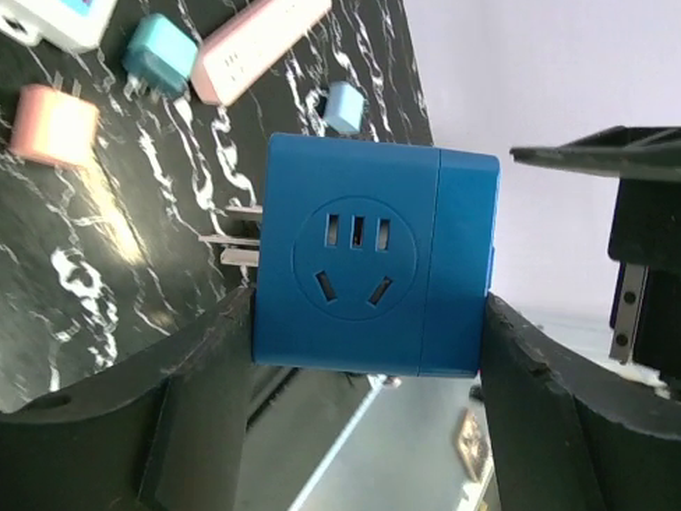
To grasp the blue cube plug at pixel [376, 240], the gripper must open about 5.7 centimeters.
